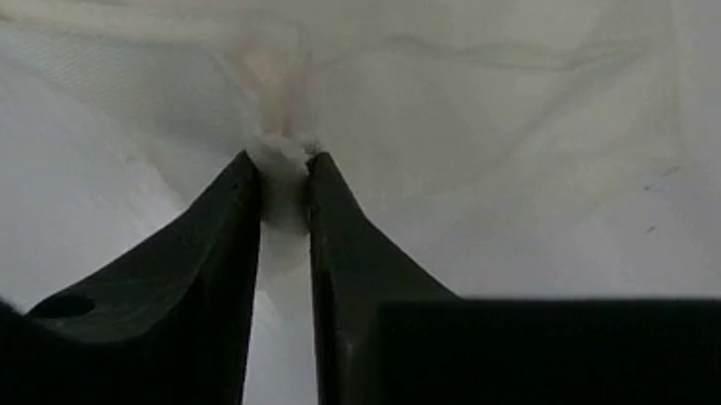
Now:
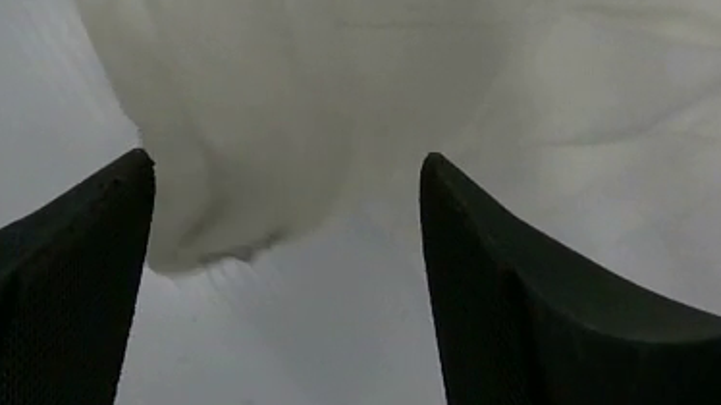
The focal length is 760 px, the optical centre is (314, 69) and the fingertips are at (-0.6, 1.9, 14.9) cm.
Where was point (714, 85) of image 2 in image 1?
[555, 104]
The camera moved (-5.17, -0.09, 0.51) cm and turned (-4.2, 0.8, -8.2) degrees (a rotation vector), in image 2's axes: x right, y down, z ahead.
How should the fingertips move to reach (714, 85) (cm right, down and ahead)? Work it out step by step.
Match in image 1: (555, 104)
Lens distortion: small
Without the rotation = (555, 104) rotated by (4.2, -0.8, 8.2) degrees = (539, 81)
Shift in x = 539 − 714 = -175 px
Pixels from centre = 539 − 314 = 225 px
Depth = (focal length × move right − pixels from centre × move ahead) / shift = (760 × (-5.17) − 225 × 0.51) / (-175) = (-3929.2 − 114.75) / (-175) = -4043.95 / (-175) = 23.1 cm
Right of the camera = (x − centre x) × depth / focal length = (714 − 314) × 23.1 / 760 = 12.2 cm
Down from the camera = (y − centre y) × depth / focal length = (85 − 69) × 23.1 / 760 = 0.5 cm
From the fingertips = (right, down, depth) − fingertips = (12.2, 0.5, 23.1) − (-0.6, 1.9, 14.9) = (12.8, -1.4, 8.2) cm
Between the fingers? no
